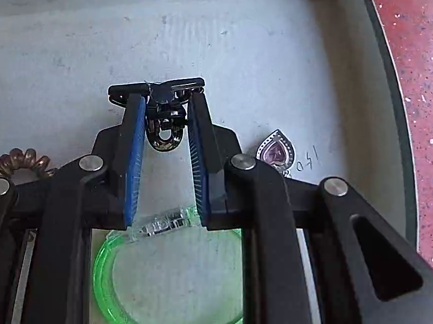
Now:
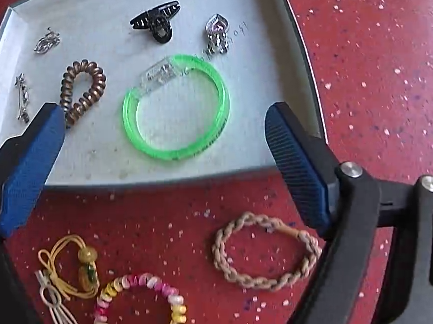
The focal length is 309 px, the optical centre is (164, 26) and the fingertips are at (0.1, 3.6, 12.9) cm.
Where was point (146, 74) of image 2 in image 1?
[140, 227]
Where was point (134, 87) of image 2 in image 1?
[115, 231]
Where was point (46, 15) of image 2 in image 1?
out of view
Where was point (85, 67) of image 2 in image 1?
[31, 162]
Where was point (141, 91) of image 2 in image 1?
[127, 239]
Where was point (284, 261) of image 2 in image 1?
out of view
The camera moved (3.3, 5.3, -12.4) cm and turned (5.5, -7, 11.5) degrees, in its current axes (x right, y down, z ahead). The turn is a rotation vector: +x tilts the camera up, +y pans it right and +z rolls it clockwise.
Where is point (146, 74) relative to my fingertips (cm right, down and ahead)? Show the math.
Same point in image 1: (140, 227)
Lens distortion: too large to triangulate
Depth by eye ≈ 22.2 cm
Right of the camera = (x - centre x) · depth / focal length = (146 - 164) · 22.2 / 309 = -1.3 cm
Down from the camera = (y - centre y) · depth / focal length = (74 - 26) · 22.2 / 309 = 3.4 cm
From the fingertips = (right, down, depth) - fingertips = (-1.3, 3.4, 22.2) - (0.1, 3.6, 12.9) = (-1.4, -0.2, 9.3) cm
Would closing now pinch that exact spot? no
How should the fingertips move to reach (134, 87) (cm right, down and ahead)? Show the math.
Same point in image 1: (115, 231)
Lens distortion: too large to triangulate
Depth by eye ≈ 22.0 cm
Right of the camera = (x - centre x) · depth / focal length = (134 - 164) · 22.0 / 309 = -2.1 cm
Down from the camera = (y - centre y) · depth / focal length = (87 - 26) · 22.0 / 309 = 4.3 cm
From the fingertips = (right, down, depth) - fingertips = (-2.1, 4.3, 22.0) - (0.1, 3.6, 12.9) = (-2.2, 0.7, 9.1) cm
Would closing now pinch that exact spot? no
